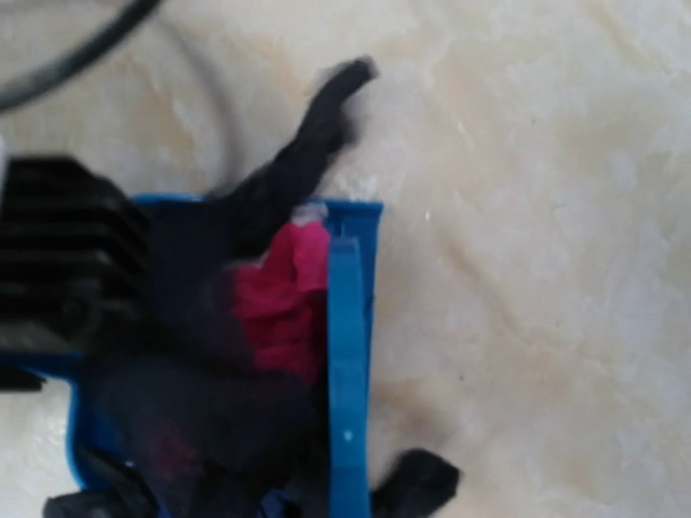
nearer the camera? point [502, 84] or point [30, 324]
Format: JSON -> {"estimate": "point [30, 324]"}
Check which of point [201, 190] and point [336, 479] is farther from the camera. Format: JSON -> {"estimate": "point [201, 190]"}
Is the separation between point [501, 125] and the camera under 10 cm? Format: JSON -> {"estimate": false}
Point [55, 418] is how far from the camera? Give it in centimeters. Round it. Format: JSON -> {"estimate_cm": 20}
does point [401, 406] exceed 40 cm in distance from the camera
Format: JSON -> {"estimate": false}
